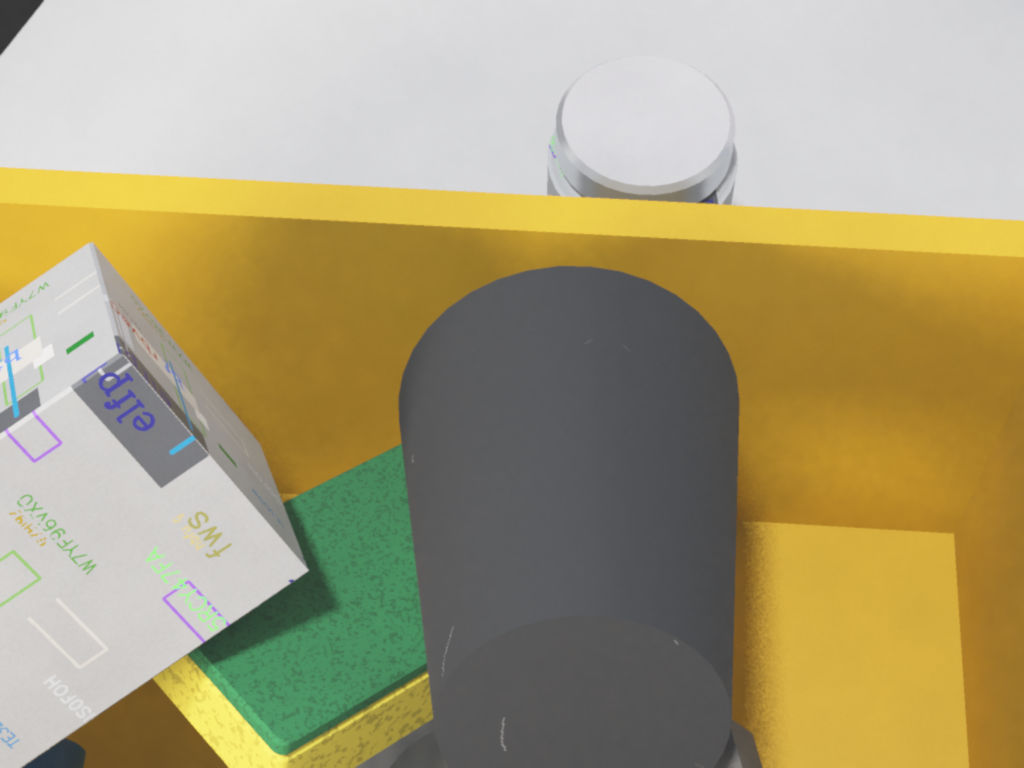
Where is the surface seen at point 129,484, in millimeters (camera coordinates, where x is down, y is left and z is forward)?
(23, 87, 402)

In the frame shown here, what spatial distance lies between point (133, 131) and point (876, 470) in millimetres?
337

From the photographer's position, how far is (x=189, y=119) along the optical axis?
73.0 centimetres

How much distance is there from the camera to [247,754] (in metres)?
0.45

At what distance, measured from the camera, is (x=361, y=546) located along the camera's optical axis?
485 mm

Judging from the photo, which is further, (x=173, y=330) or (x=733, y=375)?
(x=173, y=330)

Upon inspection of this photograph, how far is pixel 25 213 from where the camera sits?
499mm

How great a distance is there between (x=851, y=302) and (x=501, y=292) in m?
0.12

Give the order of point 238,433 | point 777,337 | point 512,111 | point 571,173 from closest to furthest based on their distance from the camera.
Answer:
point 238,433 < point 777,337 < point 571,173 < point 512,111

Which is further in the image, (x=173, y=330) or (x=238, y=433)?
(x=173, y=330)

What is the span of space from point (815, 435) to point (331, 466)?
0.17 metres

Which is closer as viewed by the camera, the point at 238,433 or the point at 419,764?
the point at 238,433

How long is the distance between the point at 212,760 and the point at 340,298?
0.17 m

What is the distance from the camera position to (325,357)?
1.818ft

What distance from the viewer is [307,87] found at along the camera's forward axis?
73.9cm

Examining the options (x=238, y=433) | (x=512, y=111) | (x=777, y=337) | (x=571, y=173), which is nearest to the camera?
(x=238, y=433)

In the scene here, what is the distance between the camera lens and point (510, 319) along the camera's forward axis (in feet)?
1.43

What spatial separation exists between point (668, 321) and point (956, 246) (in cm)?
9.7

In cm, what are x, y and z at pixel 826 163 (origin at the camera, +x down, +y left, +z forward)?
(-8.9, -12.7, 71.6)

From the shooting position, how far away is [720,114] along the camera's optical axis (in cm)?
57.0

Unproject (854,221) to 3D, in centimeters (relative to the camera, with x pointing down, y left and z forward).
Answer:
(-4.5, -9.5, 49.0)

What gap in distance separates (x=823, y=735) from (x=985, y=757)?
5.4cm

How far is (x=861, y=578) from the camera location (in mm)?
617
